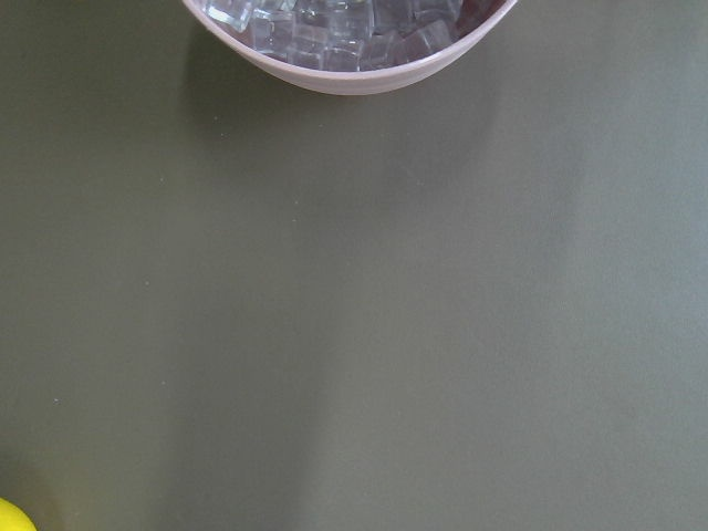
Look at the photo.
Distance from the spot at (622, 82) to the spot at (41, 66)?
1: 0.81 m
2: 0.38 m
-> 2
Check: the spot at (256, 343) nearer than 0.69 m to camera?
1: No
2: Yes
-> 2
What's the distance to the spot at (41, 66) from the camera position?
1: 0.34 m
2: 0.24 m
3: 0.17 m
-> 1
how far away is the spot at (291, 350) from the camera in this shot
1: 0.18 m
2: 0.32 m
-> 2
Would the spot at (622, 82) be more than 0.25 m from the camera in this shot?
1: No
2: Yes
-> 2
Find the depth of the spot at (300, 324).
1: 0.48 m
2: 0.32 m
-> 2
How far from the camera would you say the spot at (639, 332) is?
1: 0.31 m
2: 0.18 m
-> 1
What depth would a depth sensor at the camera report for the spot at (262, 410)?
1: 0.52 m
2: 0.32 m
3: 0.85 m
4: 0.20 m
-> 2
